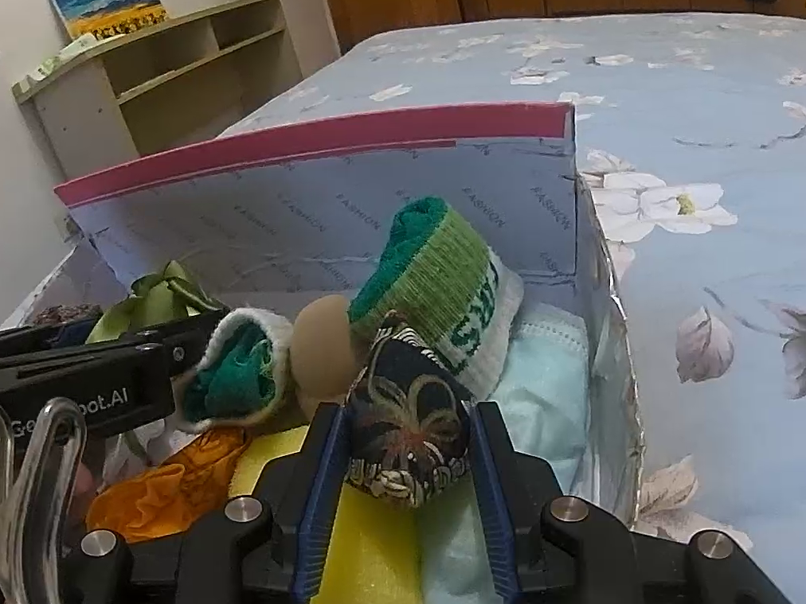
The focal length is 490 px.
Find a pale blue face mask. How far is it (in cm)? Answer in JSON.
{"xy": [539, 394], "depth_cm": 14.4}
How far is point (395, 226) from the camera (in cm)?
15.6
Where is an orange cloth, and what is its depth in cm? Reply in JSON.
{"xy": [166, 489], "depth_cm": 13.4}
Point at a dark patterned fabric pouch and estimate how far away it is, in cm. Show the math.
Pixel: (408, 434)
Edge pixels: (349, 408), (465, 411)
Size in the image = √((465 − 349)² + (411 − 408)²) = 116 px
Actual size ≈ 2.8 cm
Distance from the camera = focal length × actual size / size in the image = 490 × 2.8 / 116 = 11.8 cm
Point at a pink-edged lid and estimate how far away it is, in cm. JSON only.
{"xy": [332, 139], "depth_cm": 17.8}
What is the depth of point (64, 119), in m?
1.09
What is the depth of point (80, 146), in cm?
114.4
